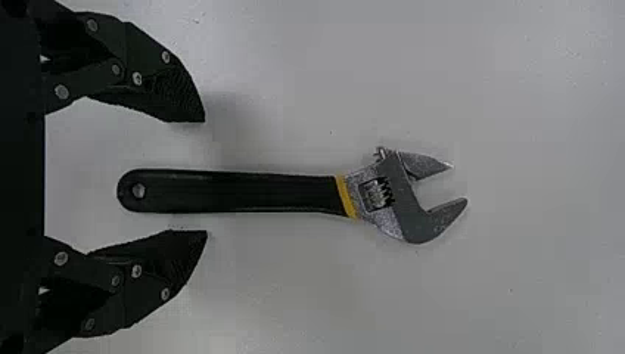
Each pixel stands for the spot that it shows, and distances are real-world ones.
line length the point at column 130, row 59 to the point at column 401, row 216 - 137 mm.
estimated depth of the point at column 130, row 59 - 120 mm.
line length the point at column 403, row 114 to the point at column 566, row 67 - 82 mm.
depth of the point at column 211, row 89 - 174 mm.
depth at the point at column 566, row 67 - 156 mm.
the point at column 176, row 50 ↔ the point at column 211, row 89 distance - 29 mm.
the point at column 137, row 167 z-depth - 179 mm.
